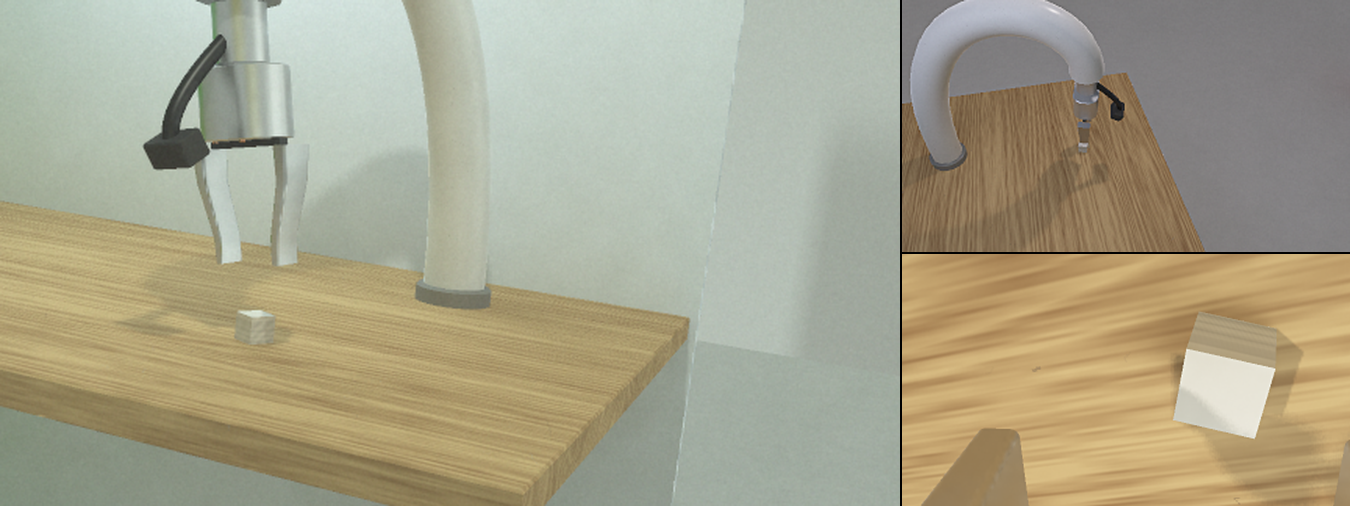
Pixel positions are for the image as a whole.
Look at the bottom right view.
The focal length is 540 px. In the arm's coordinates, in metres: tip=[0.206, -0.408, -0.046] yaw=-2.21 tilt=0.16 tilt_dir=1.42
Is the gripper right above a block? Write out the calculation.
Block: pixel (1226, 375)
Going straight down, the gripper lands at: (1208, 368)
Offset right in the image ≈ 0.005 m
Offset up in the image ≈ -0.001 m
Image right, in the arm's axes = (cos(yaw), sin(yaw)) = (cos(-2.21), sin(-2.21)) = (-0.597, -0.803)
Image up, in the arm's axes = (-sin(yaw), cos(yaw)) = (0.803, -0.597)
Move = offset right × image right + offset up × image up = 0.005 × (-0.597, -0.803) + (-0.001) × (0.803, -0.597) = (-0.004, -0.003) m
New position = tip + move = (0.206, -0.408) + (-0.004, -0.003) = (0.202, -0.411) m
Length of the move = √((-0.004)² + (-0.003)²) = 0.005 m
Lined up (within 0.02 m)? 0.005 < 0.02, so yes
